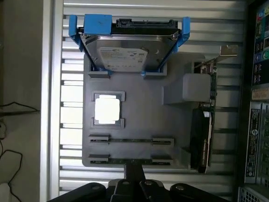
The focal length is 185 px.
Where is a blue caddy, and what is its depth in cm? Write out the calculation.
Pixel: (126, 48)
Opposite edges: (76, 43), (178, 46)
Size in pixels = √((178 - 76)² + (46 - 43)²) = 102 px
Actual size ≈ 11.0 cm
Depth = focal length · actual size / size in pixels = 185 · 11.0 / 102 = 20.0 cm
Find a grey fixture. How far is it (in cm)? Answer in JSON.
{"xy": [133, 105], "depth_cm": 32.8}
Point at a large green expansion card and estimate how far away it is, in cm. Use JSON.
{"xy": [202, 136], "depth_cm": 25.8}
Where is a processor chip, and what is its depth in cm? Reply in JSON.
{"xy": [108, 110], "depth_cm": 31.6}
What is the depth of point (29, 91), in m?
1.179
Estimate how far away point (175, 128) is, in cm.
32.6
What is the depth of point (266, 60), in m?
0.281
